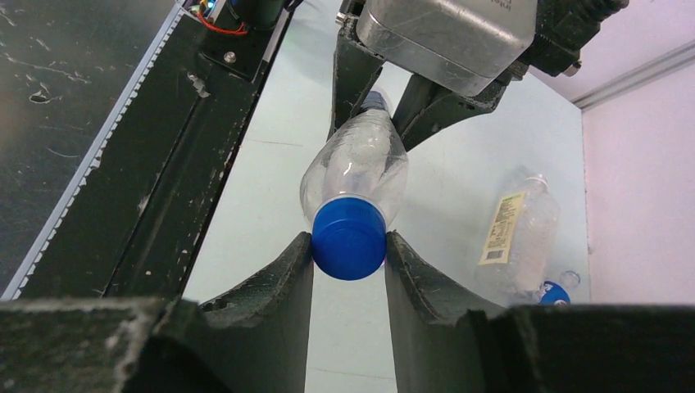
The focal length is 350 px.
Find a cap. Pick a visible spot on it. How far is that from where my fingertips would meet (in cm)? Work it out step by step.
Where the fingertips would meet: at (348, 239), depth ≈ 14.9 cm
Cap: at (348, 238), depth ≈ 13.2 cm
Ahead = object depth - fingertip depth = 13.2 - 14.9 = -1.7 cm
Right of the fingertips ≈ 0.0 cm
Down from the fingertips ≈ -0.2 cm
Distance = sqrt(ahead^2 + right^2 + down^2) = sqrt((-1.7)^2 + 0.0^2 + (-0.2)^2) = 1.7 cm
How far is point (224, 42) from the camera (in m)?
0.449
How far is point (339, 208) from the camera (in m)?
0.137
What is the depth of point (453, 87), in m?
0.102
